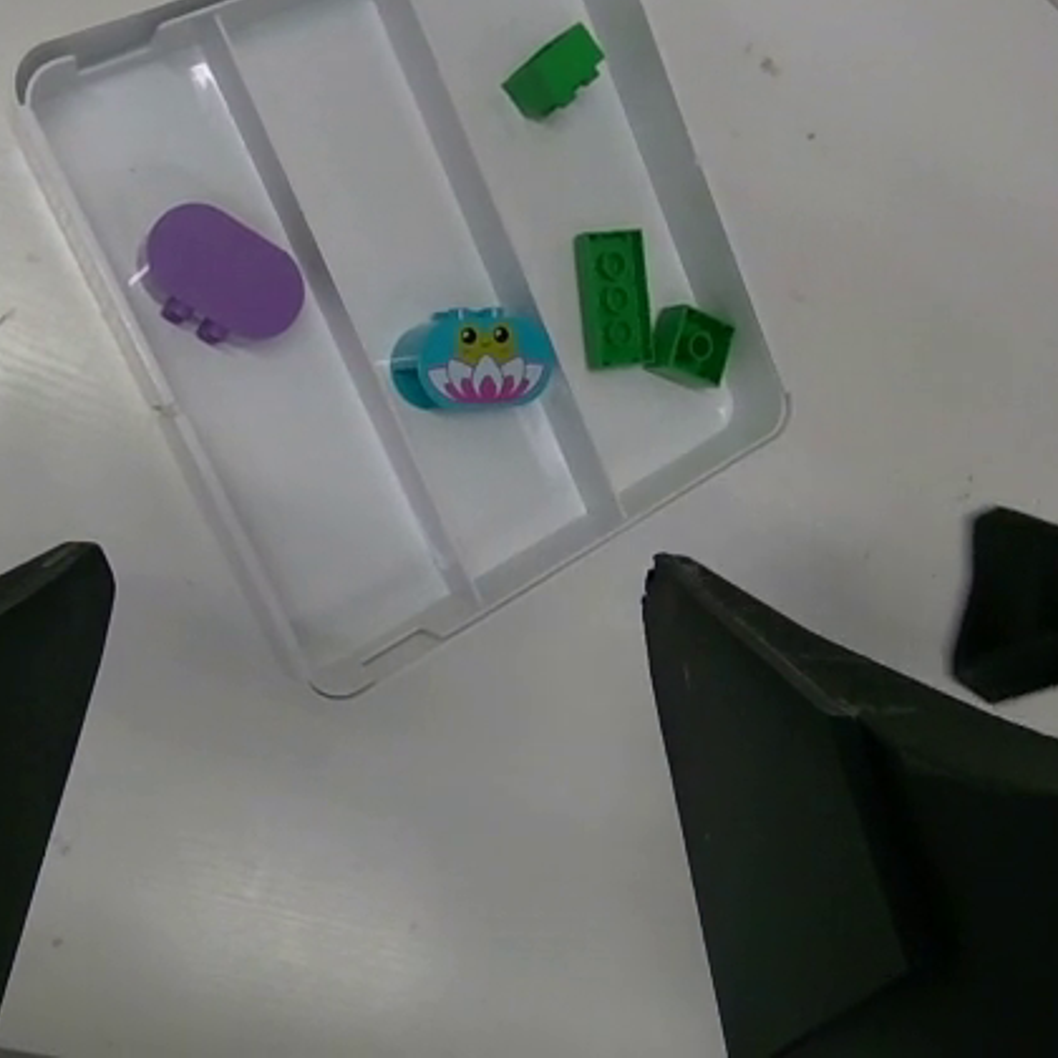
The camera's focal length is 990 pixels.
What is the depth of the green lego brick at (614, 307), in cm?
46.1
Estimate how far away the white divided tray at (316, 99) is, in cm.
44.8
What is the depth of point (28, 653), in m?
0.12
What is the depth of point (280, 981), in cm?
43.5
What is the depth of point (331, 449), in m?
0.43
